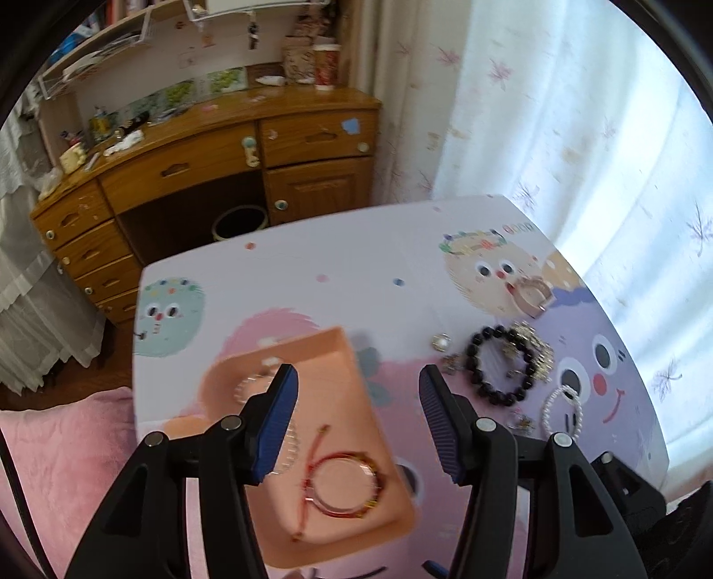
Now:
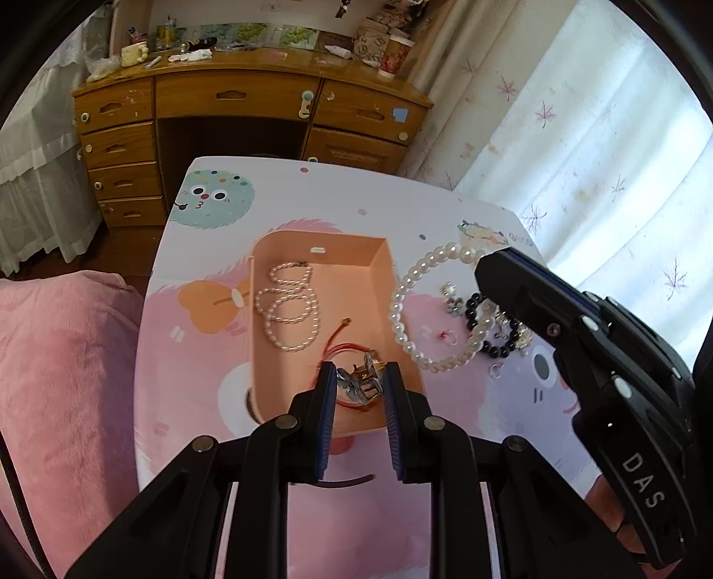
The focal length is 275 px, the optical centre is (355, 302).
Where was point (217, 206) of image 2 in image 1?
[172, 325]
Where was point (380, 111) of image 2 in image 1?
[329, 130]
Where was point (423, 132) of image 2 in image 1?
[382, 134]
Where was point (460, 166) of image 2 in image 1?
[430, 162]
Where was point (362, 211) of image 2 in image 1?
[322, 277]
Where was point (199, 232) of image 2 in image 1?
[164, 362]
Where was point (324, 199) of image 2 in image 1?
[277, 278]
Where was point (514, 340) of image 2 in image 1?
[531, 374]
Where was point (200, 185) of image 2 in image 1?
[153, 303]
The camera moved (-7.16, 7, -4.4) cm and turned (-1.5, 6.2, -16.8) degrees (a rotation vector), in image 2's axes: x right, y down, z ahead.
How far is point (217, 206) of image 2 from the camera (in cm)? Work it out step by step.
In image 1: (172, 325)
Lens distortion: too large to triangulate
Depth by eye ≈ 28.9 cm
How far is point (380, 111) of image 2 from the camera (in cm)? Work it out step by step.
In image 1: (329, 130)
Lens distortion: too large to triangulate
Depth by eye ≈ 67.9 cm
